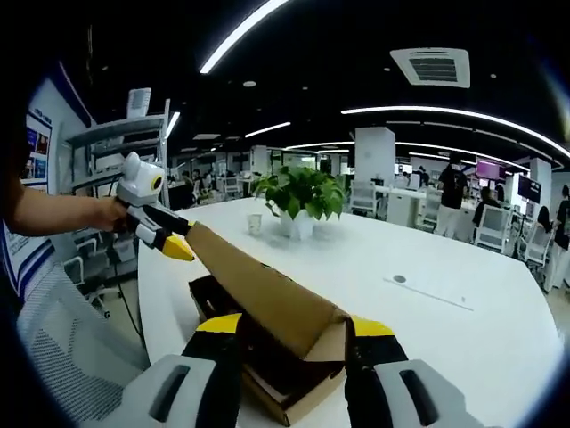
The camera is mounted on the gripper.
What depth would a depth sensor at the camera report for the surface at x=163, y=312? Roughly is fine.
=> Roughly 0.33 metres.
Does the surface at x=426, y=221 appear closer to the camera than the surface at x=277, y=307 in this picture?
=> No.
How far do you reckon the surface at x=305, y=313 is from the surface at x=163, y=312? Roughly is fine.
=> Roughly 0.40 metres.
Along the viewing direction, how far away is the surface at x=432, y=322? Roughly is fine.
=> Roughly 0.29 metres.
For the surface at x=305, y=313 and the surface at x=360, y=167, whose distance to the camera is larger?
=> The surface at x=360, y=167.
